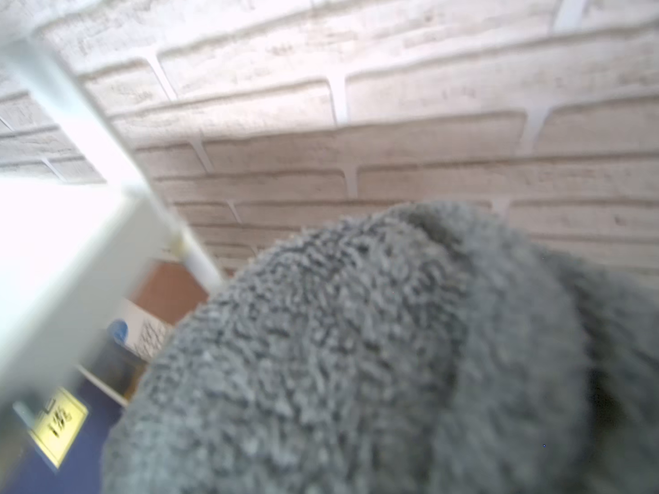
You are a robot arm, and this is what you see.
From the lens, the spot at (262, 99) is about 11.3 in away.
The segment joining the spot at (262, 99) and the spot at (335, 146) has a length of 3.4 in.
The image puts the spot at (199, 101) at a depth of 11.5 in.
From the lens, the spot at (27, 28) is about 9.7 in away.
